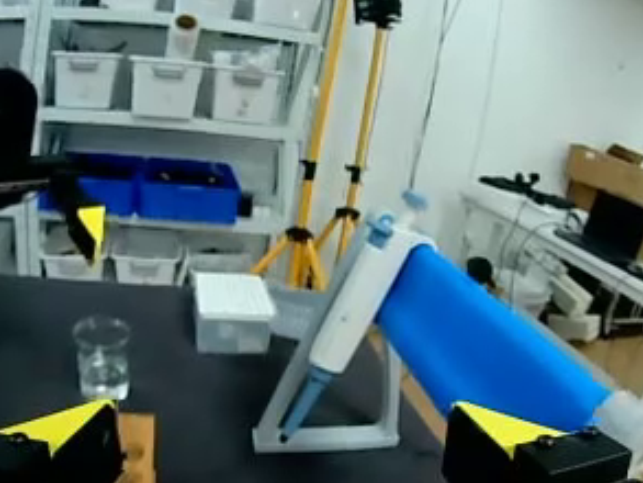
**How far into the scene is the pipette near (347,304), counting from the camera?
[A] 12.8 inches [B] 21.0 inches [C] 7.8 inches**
A

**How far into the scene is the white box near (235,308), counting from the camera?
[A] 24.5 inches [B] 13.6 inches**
A

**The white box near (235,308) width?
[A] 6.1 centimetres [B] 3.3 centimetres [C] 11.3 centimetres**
C

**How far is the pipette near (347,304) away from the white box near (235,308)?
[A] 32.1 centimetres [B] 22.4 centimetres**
A

